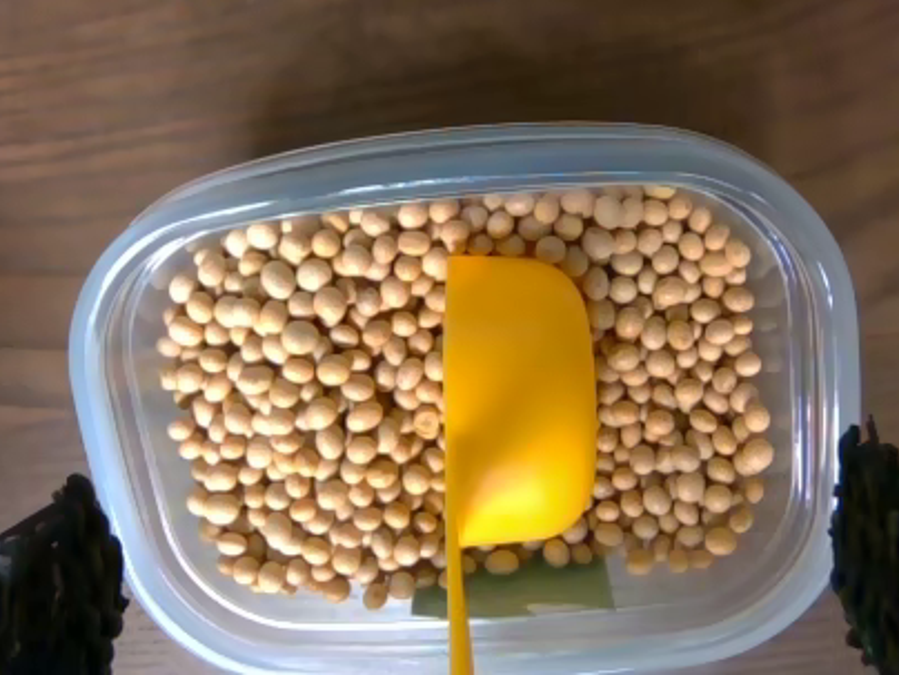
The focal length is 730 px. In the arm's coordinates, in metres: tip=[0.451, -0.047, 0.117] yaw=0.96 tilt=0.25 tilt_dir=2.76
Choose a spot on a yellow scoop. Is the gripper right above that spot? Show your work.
Yellow scoop: at (517, 353)
Going straight down, the gripper lands at: (465, 393)
Gap right in the image ≈ 0.010 m
Gap up in the image ≈ 0.007 m
Image right, in the arm's axes = (cos(yaw), sin(yaw)) = (cos(0.96), sin(0.96)) = (0.574, 0.819)
Image up, in the arm's axes = (-sin(yaw), cos(yaw)) = (-0.819, 0.574)
Move = gap right · image right + gap up · image up = 0.010 · (0.574, 0.819) + 0.007 · (-0.819, 0.574) = (0.000, 0.012) m
New position = tip + move = (0.451, -0.047) + (0.000, 0.012) = (0.451, -0.035) m
Distance to move = √(0.000² + 0.012²) = 0.012 m
Lined up (within 0.02 m)? 0.012 < 0.02, so yes
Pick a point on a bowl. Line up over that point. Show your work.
Bowl: at (686, 620)
Going straight down, the gripper lands at: (465, 393)
Gap right in the image ≈ 0.050 m
Gap up in the image ≈ -0.055 m
Image right, in the arm's axes = (cos(yaw), sin(yaw)) = (cos(0.96), sin(0.96)) = (0.574, 0.819)
Image up, in the arm's axes = (-sin(yaw), cos(yaw)) = (-0.819, 0.574)
Move = gap right · image right + gap up · image up = 0.050 · (0.574, 0.819) + (-0.055) · (-0.819, 0.574) = (0.074, 0.009) m
New position = tip + move = (0.451, -0.047) + (0.074, 0.009) = (0.525, -0.038) m
Distance to move = √(0.074² + 0.009²) = 0.075 m
Already lined up (within 0.02 m)? 0.075 ≥ 0.02, so no
